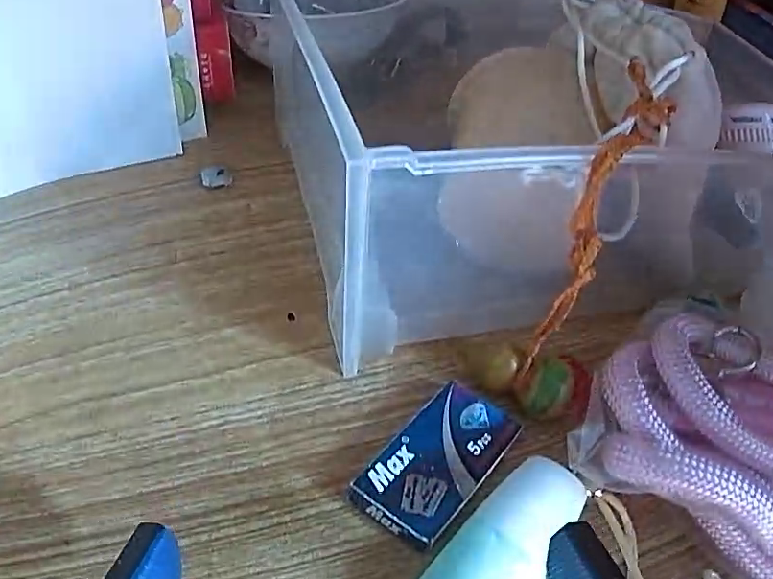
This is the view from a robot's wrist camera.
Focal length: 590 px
**How broad is the blue Max box located at (433, 463)? (in inches) Just the number.**
1.0

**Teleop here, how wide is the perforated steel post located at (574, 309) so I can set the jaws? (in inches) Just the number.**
not found

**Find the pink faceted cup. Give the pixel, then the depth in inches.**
no pink faceted cup in this image

**Locate a pale blue bottle and estimate the distance from the camera (inches).**
(476, 578), 5.2 in

